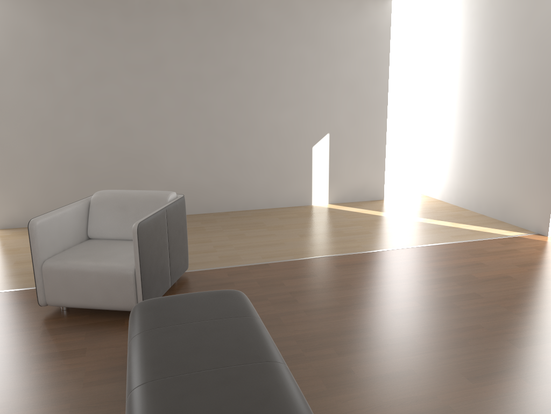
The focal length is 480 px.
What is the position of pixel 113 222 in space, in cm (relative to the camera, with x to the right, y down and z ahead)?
(-123, 12, 361)

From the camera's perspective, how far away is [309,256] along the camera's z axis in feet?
14.2

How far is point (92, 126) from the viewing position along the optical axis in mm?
5368

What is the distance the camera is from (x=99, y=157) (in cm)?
546

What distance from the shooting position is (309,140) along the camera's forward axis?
6.11 meters

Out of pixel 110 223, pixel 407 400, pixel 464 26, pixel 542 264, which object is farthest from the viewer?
pixel 464 26

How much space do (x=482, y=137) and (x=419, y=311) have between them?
127 inches

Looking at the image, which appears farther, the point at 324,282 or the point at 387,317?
the point at 324,282

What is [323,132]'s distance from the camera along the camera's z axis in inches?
242

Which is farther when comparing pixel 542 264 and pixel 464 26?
pixel 464 26

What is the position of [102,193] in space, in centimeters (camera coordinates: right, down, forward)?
(-134, -11, 370)

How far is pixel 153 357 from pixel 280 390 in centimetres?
59

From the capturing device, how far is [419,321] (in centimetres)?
306

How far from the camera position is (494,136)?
214 inches

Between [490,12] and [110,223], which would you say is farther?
[490,12]

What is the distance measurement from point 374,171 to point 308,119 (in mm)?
1194

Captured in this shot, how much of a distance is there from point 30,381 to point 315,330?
62.9 inches

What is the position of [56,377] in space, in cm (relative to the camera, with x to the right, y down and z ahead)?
(-115, 89, 249)

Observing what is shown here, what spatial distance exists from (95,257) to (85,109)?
107 inches

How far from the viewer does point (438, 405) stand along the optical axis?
7.34ft

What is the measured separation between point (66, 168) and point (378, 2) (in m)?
4.25

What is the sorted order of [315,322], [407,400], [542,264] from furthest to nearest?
[542,264] > [315,322] > [407,400]

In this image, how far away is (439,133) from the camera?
6.43 m
